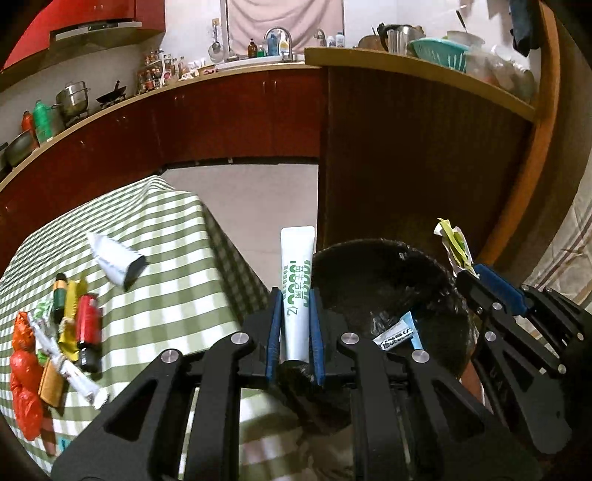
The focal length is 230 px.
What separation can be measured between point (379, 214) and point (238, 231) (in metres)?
0.773

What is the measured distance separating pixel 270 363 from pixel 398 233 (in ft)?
1.938

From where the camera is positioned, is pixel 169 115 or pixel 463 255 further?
pixel 169 115

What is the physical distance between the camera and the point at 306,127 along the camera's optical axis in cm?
143.6

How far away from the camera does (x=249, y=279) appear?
0.415 meters

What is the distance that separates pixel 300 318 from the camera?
0.107m

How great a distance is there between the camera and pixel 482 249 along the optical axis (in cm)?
54.6

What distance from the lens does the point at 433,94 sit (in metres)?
0.327

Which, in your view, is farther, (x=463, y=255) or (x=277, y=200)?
(x=277, y=200)

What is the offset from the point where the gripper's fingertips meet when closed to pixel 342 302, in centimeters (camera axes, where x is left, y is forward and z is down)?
(-6.2, 17.2, 5.2)

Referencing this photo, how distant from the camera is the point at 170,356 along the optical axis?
0.065 meters

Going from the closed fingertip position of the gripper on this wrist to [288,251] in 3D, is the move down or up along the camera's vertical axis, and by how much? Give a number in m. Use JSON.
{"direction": "up", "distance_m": 0.028}

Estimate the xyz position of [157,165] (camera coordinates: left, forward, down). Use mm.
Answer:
(1206, 1628, -646)

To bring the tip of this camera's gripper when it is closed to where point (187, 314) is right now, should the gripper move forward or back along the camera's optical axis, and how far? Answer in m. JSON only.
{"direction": "forward", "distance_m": 0.021}

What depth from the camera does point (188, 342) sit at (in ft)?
0.441

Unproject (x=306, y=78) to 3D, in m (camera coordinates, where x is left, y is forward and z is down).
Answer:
(-0.056, 1.186, -1.027)

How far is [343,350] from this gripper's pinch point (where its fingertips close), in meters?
0.058

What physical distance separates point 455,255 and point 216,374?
166 millimetres

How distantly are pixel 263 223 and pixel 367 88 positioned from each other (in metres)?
0.906

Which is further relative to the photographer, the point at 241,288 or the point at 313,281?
the point at 241,288

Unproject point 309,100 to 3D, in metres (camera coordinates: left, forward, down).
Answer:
(-0.077, 1.295, -0.911)

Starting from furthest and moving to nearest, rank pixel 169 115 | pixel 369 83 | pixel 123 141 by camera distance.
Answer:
pixel 169 115, pixel 123 141, pixel 369 83

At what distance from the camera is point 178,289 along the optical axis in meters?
0.168

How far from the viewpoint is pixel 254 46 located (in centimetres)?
145.6

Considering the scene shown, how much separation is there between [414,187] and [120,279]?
0.567m

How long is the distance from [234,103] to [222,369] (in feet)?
5.472

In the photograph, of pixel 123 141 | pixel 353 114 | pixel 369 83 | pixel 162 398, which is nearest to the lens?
pixel 162 398
